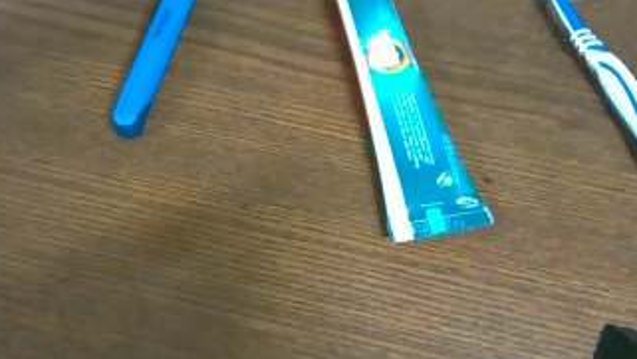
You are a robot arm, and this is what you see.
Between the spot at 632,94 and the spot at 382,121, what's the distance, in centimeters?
10.4 cm
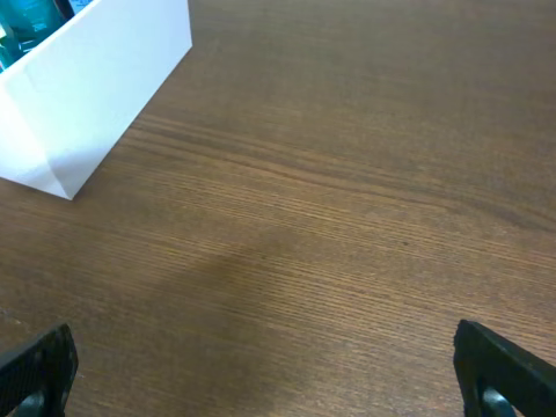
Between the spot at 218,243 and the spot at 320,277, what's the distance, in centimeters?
6.4 cm
